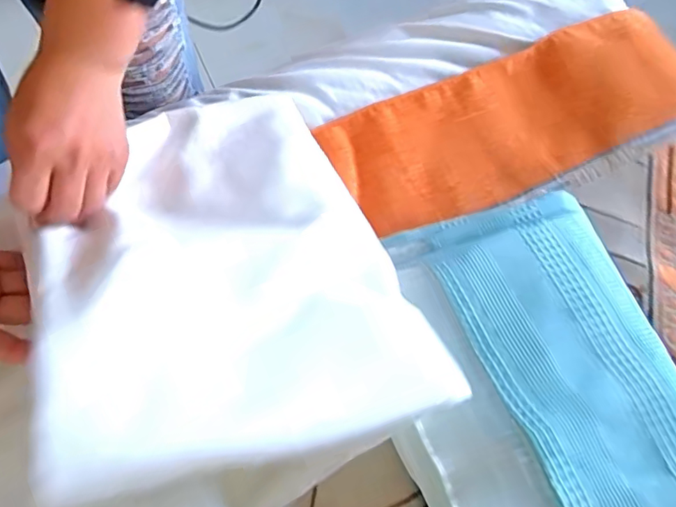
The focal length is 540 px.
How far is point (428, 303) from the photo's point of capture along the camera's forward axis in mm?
390

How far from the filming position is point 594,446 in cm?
36.4

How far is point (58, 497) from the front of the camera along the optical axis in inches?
8.55

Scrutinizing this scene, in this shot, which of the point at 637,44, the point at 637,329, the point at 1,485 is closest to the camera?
the point at 1,485

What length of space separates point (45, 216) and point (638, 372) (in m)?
0.404

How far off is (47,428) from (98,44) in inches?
9.13

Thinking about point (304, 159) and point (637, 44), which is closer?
point (304, 159)

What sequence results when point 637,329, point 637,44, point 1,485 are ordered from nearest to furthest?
point 1,485 → point 637,329 → point 637,44

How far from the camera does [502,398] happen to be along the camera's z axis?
37.0 cm

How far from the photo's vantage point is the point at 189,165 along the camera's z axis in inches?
15.88

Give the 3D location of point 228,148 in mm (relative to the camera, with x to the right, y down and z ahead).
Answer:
(-88, -85, 417)

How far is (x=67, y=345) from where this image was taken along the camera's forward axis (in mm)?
250

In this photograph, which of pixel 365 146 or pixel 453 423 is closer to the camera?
pixel 453 423

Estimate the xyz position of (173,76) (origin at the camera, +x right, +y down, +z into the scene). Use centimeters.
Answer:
(-18.8, -20.1, 58.2)

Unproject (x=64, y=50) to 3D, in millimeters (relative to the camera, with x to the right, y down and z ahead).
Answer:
(-176, -131, 322)

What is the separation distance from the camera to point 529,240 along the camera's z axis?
0.411m

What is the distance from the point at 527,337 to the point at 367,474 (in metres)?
0.143

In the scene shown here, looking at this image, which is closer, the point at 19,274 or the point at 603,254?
the point at 19,274

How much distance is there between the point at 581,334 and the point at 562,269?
0.151 ft

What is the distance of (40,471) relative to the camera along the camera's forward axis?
218mm

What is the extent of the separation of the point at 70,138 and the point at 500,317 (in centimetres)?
30.7

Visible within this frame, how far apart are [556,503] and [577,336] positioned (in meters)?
0.107

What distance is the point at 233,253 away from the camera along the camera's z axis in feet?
1.064
